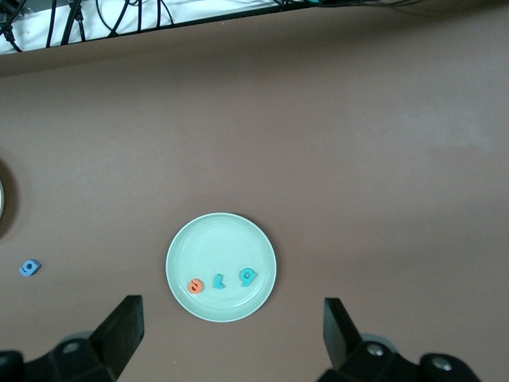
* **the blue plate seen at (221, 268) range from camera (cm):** 57
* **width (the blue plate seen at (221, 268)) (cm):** 20
